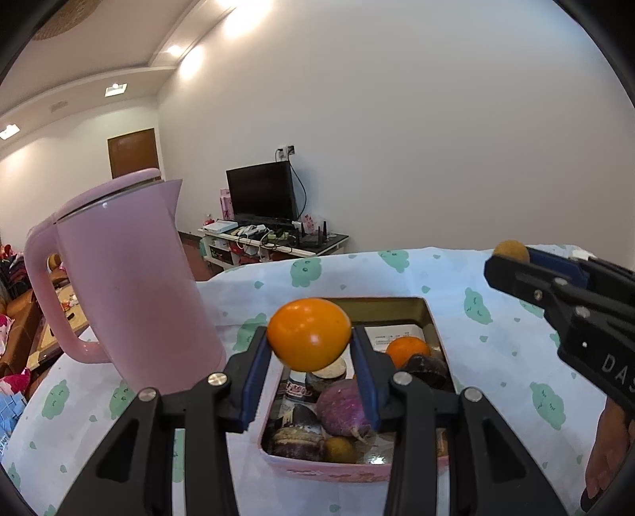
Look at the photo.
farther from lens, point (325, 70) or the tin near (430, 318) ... Point (325, 70)
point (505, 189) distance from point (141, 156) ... 463.5 centimetres
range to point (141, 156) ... 299.5 centimetres
